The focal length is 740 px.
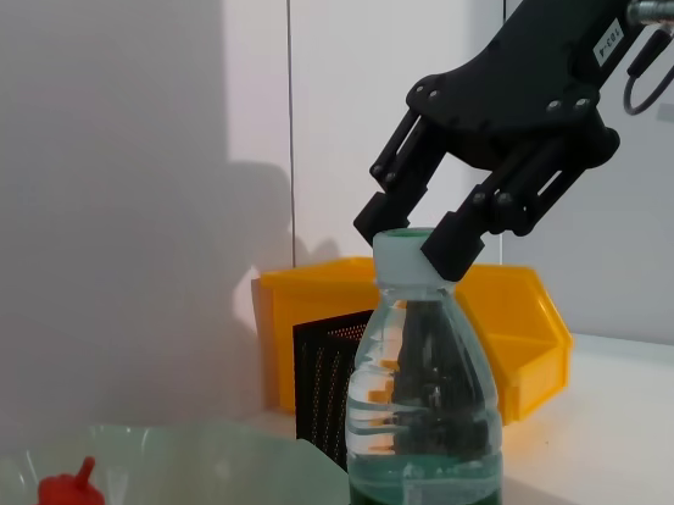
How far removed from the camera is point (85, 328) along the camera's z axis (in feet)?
1.631

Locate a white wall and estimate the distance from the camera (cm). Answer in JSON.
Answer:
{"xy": [123, 142], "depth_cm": 51.4}

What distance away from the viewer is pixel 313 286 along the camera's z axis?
585 millimetres

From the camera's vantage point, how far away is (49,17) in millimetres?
467

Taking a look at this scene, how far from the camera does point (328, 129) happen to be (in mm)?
696

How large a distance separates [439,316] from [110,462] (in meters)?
0.239

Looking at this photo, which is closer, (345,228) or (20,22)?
(20,22)

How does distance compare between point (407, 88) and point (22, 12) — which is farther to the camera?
point (407, 88)

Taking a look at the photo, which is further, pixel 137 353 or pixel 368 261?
pixel 368 261

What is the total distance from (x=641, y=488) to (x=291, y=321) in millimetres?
281

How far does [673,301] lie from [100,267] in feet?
2.202

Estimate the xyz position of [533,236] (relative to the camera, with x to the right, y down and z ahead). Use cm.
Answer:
(25.6, -2.2, 97.8)

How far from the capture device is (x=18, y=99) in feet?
1.484

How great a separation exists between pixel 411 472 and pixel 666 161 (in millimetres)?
729

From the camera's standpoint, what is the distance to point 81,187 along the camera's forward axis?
1.603 feet

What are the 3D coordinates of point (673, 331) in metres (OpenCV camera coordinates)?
(0.393, 0.092, 0.886)

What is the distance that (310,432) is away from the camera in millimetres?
460

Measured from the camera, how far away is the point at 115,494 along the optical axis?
411 mm
